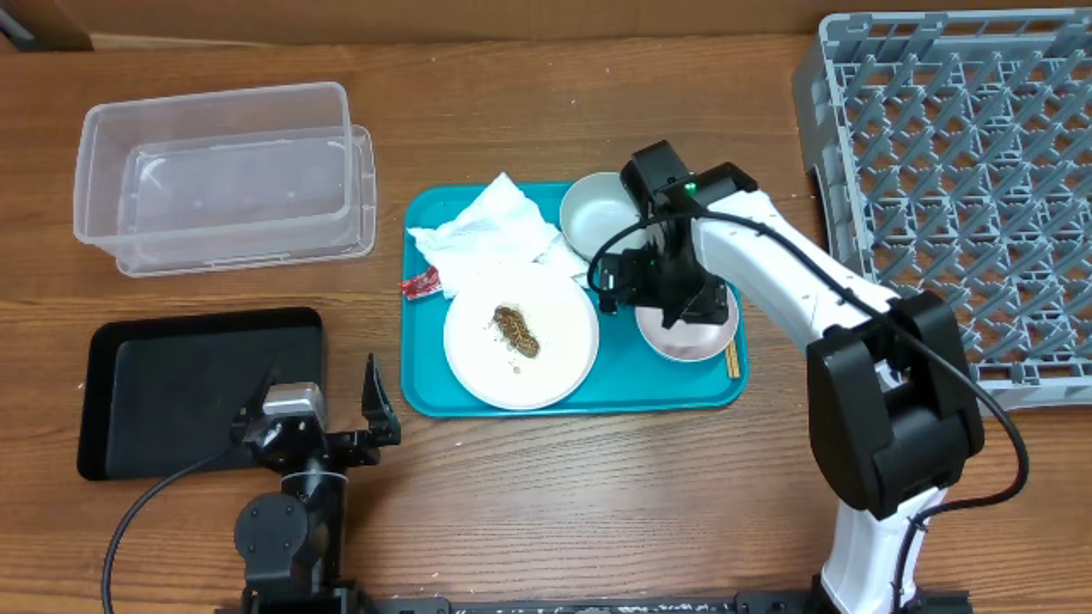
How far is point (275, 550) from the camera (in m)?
0.59
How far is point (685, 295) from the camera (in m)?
0.79
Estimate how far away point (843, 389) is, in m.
0.47
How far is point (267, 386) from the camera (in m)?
0.74
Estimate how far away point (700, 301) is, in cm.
81.3
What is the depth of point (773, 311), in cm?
57.1
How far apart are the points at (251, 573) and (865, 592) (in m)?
0.48
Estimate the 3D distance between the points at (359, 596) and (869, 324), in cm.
49.9
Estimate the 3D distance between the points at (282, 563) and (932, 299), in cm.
49.0
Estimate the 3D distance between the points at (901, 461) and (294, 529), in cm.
43.4
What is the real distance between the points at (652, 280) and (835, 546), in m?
0.30
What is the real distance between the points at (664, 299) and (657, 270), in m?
0.04
